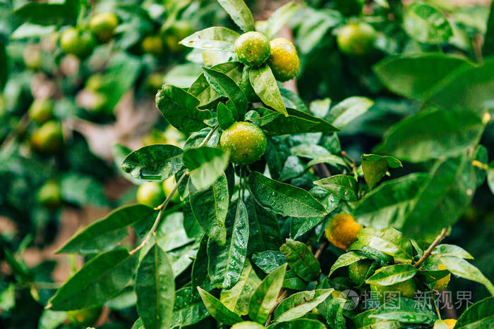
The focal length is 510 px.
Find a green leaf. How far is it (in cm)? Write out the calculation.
Pixel: (432, 134)
Opposite edges: (375, 147), (483, 125)
Size in the image = sqrt((483 - 375)^2 + (147 - 125)^2) = 110 px
Actual size ≈ 7.6 cm
Distance from the camera = focal length * actual size / size in the image = 510 * 7.6 / 110 = 35.2 cm
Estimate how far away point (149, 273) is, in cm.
41.9
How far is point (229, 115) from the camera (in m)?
0.449
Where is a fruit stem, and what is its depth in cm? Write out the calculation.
Pixel: (168, 201)
Opposite edges: (133, 253), (216, 125)
Size in the image = sqrt((216 - 133)^2 + (253 - 125)^2) = 153 px
Actual size ≈ 13.7 cm
Distance from the camera = focal length * actual size / size in the image = 510 * 13.7 / 153 = 45.7 cm
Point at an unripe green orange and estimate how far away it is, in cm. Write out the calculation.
Pixel: (243, 142)
Opposite edges: (222, 133), (264, 151)
Size in the image = sqrt((264 - 222)^2 + (151 - 133)^2) = 46 px
Actual size ≈ 4.0 cm
Distance from the camera = focal length * actual size / size in the image = 510 * 4.0 / 46 = 44.3 cm
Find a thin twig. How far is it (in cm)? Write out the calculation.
Pixel: (431, 247)
Opposite edges: (416, 267), (447, 228)
Size in the image = sqrt((447 - 416)^2 + (267 - 228)^2) = 50 px
Actual size ≈ 4.1 cm
Distance from the camera = focal length * actual size / size in the image = 510 * 4.1 / 50 = 41.8 cm
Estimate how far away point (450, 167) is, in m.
0.356
